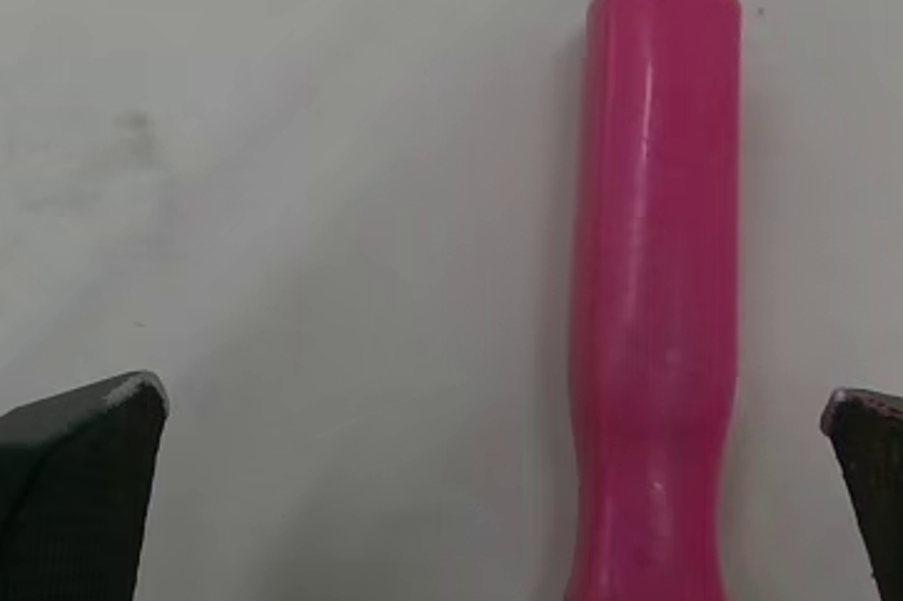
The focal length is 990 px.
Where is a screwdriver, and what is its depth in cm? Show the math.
Position in the image: (657, 185)
Edge pixels: (575, 447), (722, 450)
Apparent span = √((722 − 575)² + (450 − 447)²) = 147 px
Actual span ≈ 1.7 cm
Distance = focal length × actual span ÷ apparent span = 990 × 1.7 ÷ 147 = 11.4 cm
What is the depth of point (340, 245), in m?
0.134
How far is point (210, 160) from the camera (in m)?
0.139
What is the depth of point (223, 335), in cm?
13.0
